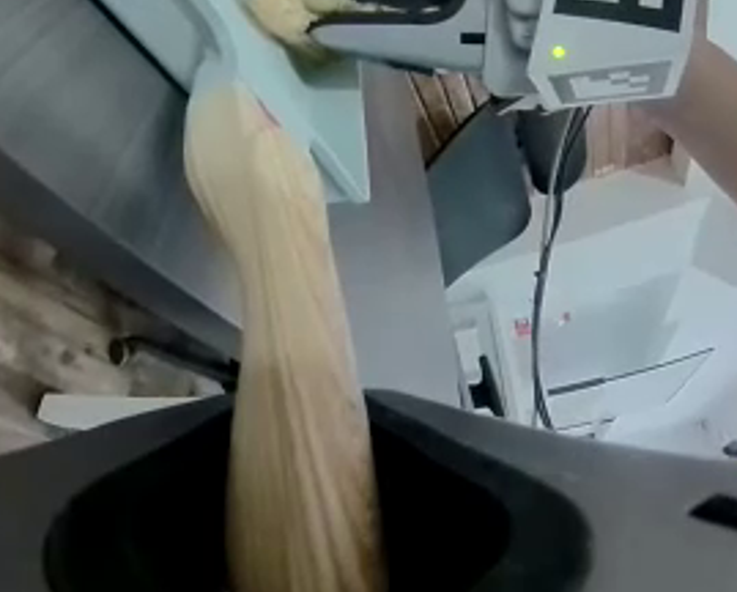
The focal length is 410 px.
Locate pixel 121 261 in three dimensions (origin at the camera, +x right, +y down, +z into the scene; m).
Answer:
(-0.067, -0.007, 0.100)

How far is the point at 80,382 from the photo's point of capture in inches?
28.57

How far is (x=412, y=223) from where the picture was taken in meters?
0.466

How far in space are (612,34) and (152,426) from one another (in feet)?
0.639

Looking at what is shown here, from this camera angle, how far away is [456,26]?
179 mm

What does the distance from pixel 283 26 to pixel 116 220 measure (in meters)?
0.152

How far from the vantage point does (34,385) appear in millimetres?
630

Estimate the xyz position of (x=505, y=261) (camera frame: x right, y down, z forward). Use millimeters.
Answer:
(400, -91, 1210)

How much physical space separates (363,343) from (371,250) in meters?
0.077

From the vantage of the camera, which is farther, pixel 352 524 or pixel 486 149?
pixel 486 149

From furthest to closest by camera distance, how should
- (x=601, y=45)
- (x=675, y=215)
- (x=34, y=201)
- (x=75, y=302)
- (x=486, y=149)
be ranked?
(x=675, y=215) > (x=486, y=149) > (x=75, y=302) > (x=601, y=45) > (x=34, y=201)

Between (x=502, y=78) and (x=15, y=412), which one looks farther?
(x=15, y=412)

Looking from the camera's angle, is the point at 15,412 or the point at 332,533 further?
the point at 15,412

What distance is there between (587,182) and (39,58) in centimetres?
143.0

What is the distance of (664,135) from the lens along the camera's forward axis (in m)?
1.072

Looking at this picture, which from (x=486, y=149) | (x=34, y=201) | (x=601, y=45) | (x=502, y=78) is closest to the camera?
(x=34, y=201)

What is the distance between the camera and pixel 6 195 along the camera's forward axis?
2.93 inches

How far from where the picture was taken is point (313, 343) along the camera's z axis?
8.8 cm

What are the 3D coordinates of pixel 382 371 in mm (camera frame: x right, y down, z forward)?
(9, 49, 274)

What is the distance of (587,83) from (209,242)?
0.166 meters

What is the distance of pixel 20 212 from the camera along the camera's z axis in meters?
0.080

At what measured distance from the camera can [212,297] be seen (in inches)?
5.00

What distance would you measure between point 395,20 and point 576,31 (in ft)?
0.303
